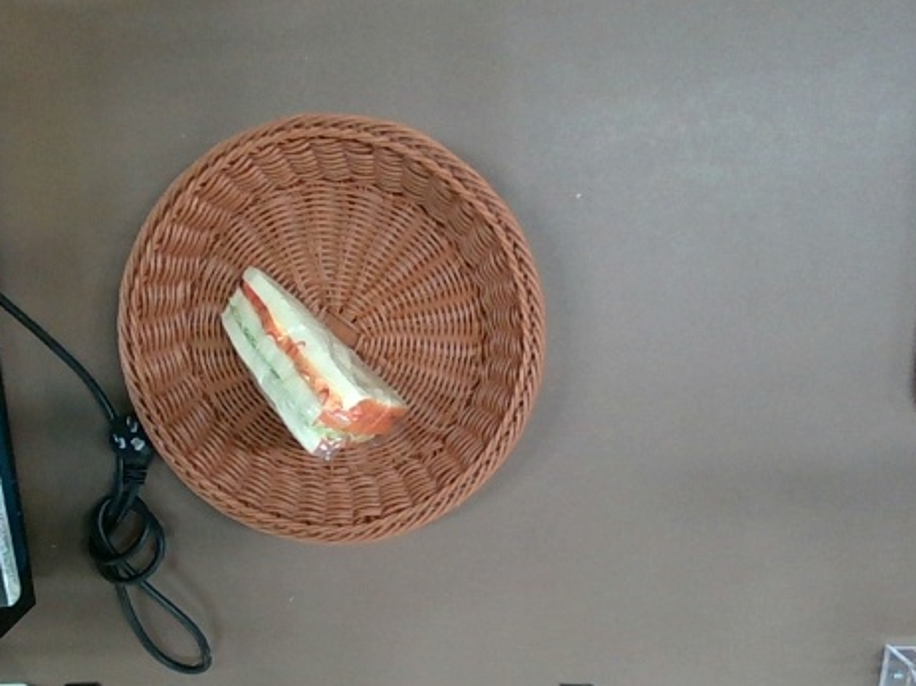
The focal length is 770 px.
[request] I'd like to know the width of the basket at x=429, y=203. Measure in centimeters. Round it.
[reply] Around 29 cm
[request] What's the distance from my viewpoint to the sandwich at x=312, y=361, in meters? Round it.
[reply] Around 0.48 m
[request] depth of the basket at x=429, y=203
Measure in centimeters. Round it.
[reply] Around 53 cm
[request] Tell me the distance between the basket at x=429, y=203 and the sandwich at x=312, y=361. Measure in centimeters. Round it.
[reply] Around 15 cm
